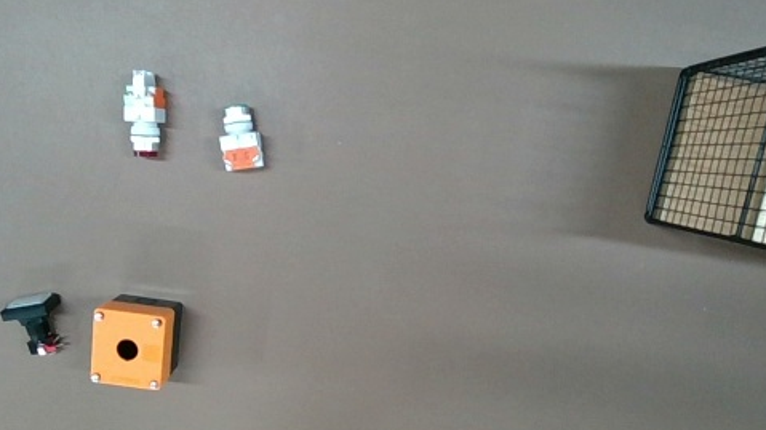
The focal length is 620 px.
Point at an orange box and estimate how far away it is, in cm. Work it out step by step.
Position in the image: (135, 352)
Edges: (129, 385), (140, 298)
Span in pixels = √((140 - 129)² + (385 - 298)²) = 88 px
Actual span ≈ 8.8 cm
Depth = focal length · actual span / span in pixels = 620 · 8.8 / 88 = 62.0 cm
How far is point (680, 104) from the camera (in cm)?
61.5
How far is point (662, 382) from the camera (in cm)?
67.1
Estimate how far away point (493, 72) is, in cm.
62.2
